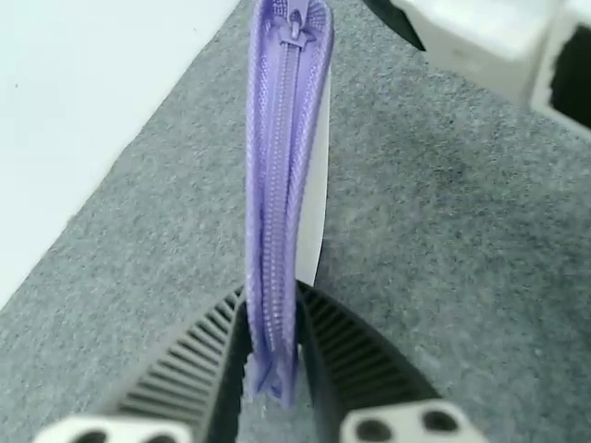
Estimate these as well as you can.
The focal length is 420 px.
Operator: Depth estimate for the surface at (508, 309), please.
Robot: The surface at (508, 309) sits about 10 inches away.
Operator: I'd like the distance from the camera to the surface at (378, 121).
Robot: Around 15 inches.
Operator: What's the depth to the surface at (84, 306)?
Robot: It's roughly 15 inches from the lens.
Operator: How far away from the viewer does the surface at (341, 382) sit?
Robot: It's roughly 3 inches from the lens.
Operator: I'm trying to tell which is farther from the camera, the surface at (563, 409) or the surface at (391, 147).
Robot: I'd go with the surface at (391, 147).
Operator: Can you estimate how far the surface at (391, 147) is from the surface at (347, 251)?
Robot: Straight line: 4 inches.
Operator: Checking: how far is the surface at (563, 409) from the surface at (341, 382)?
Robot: ~8 inches
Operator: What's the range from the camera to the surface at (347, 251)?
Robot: Maybe 12 inches.
